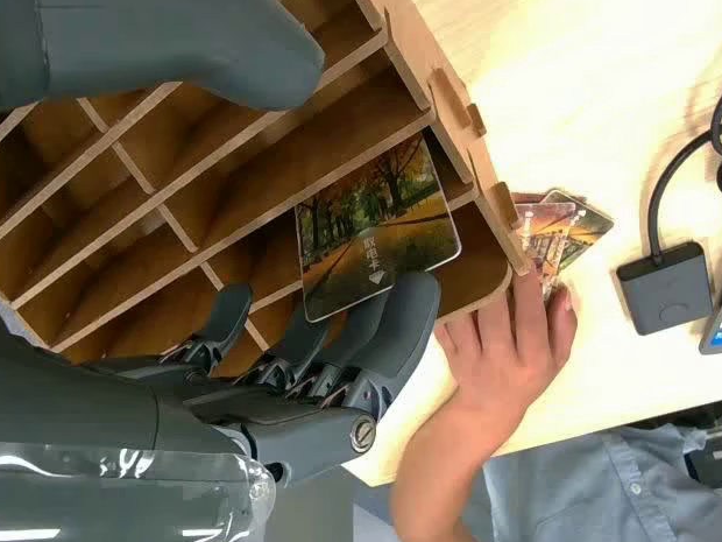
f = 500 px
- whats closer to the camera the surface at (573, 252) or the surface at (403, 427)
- the surface at (573, 252)
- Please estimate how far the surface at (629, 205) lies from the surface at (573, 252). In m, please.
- roughly 0.043 m
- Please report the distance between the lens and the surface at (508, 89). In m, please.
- roughly 0.266 m
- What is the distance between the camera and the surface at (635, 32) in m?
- roughly 0.248 m
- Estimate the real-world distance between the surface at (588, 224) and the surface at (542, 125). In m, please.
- roughly 0.076 m
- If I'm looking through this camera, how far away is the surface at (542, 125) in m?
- roughly 0.278 m
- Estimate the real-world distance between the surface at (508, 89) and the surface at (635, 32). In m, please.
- roughly 0.063 m
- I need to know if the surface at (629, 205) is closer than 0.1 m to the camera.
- no
